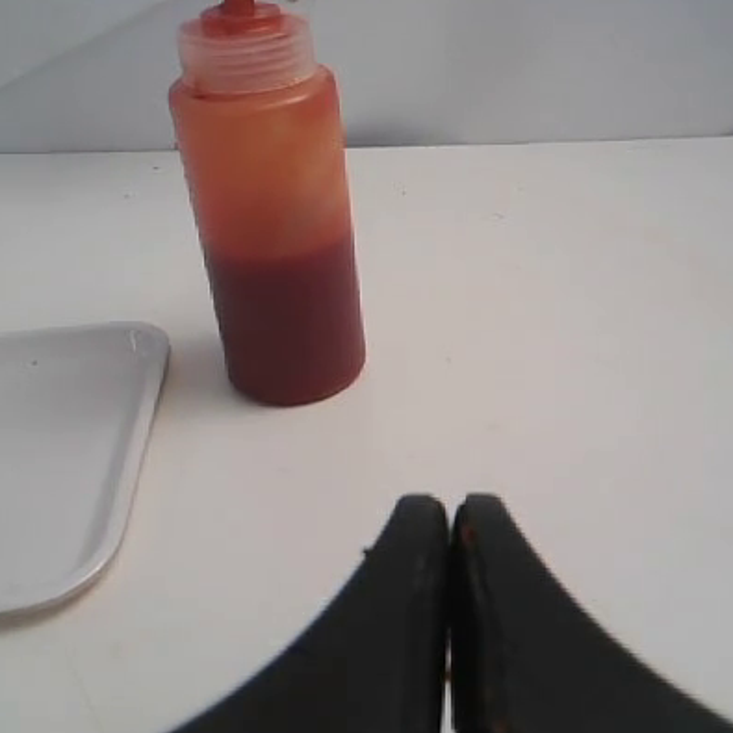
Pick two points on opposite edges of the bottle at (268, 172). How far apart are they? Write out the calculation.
True size: about 7.1 cm
Endpoints: (189, 189), (343, 157)
Apparent size = sqrt((343 - 189)^2 + (189 - 157)^2) = 157 px
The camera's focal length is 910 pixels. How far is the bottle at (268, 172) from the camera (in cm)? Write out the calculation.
Distance from the camera = focal length * true size / apparent size = 910 * 7.1 / 157 = 41.2 cm
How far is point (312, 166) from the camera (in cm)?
40.7
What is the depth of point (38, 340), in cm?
51.9
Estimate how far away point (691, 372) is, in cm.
48.2
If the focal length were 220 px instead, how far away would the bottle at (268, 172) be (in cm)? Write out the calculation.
Distance from the camera = focal length * true size / apparent size = 220 * 7.1 / 157 = 9.9 cm
